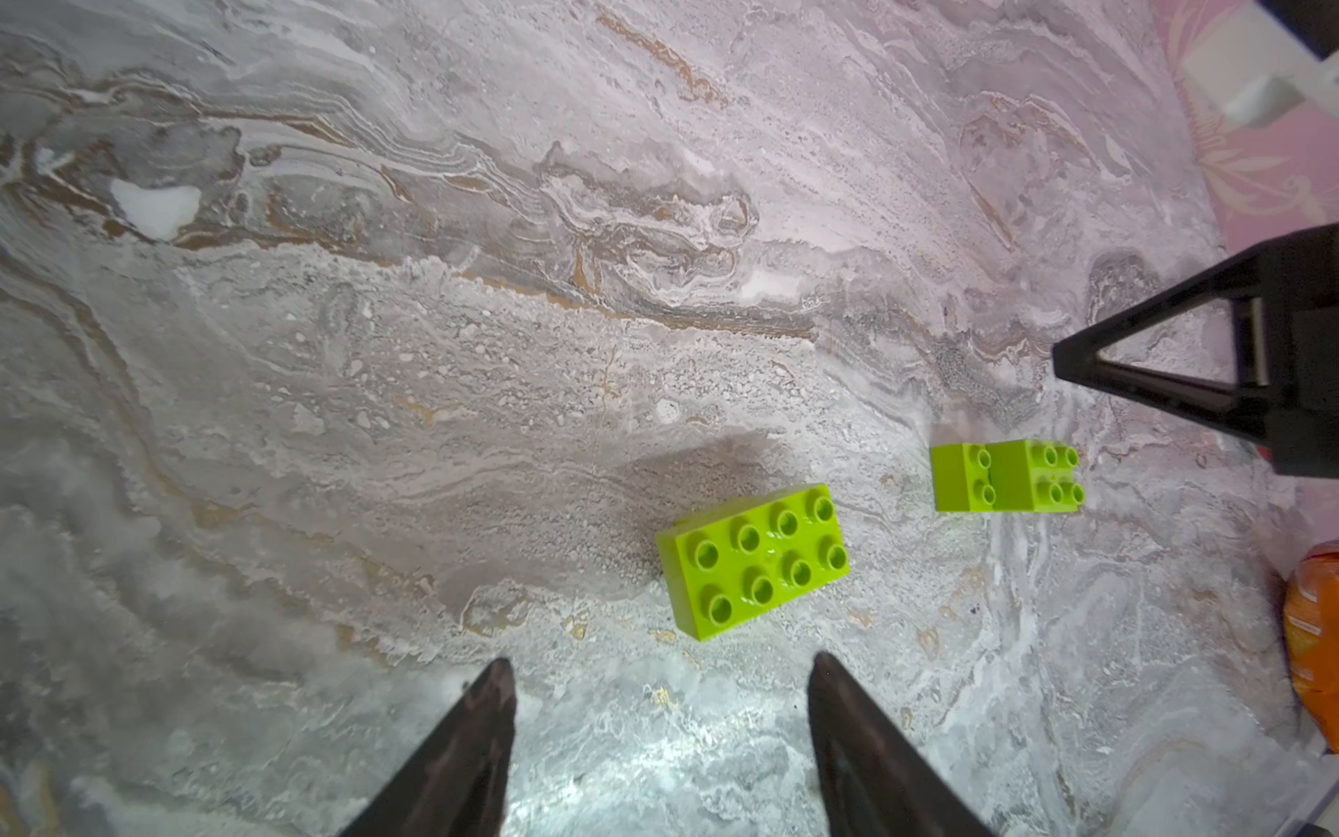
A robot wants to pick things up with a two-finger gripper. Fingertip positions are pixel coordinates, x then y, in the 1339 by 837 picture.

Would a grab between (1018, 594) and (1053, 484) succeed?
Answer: No

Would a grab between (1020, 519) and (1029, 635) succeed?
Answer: No

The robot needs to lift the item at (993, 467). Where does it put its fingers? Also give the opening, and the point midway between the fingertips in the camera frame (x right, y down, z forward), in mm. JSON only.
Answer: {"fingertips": [[982, 427], [994, 535]], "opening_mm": 53, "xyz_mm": [172, 34, 249]}

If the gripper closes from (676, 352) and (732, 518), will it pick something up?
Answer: No

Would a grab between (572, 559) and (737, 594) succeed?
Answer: No

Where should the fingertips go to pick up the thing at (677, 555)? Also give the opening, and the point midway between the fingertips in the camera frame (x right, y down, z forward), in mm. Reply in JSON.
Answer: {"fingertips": [[711, 467], [747, 636]], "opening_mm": 61, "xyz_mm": [25, 51, 184]}

